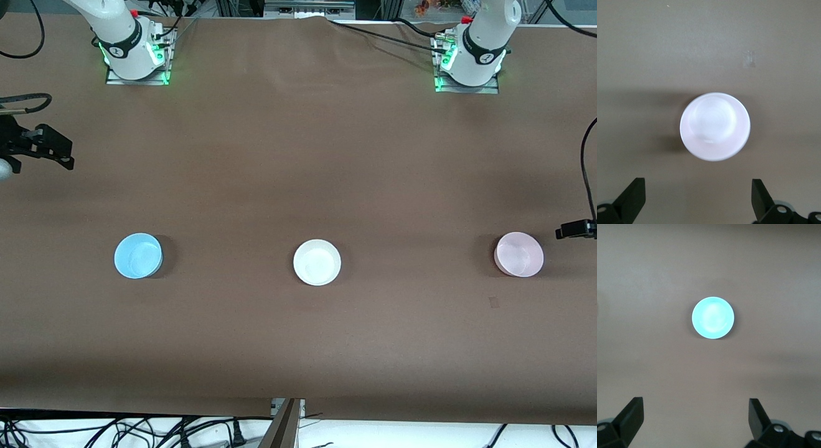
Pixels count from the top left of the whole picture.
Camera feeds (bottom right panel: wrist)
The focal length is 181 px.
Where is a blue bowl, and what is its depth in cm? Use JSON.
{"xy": [712, 317], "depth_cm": 55.3}
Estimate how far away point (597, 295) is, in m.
0.574
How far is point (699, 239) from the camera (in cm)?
53.1
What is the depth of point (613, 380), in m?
0.606
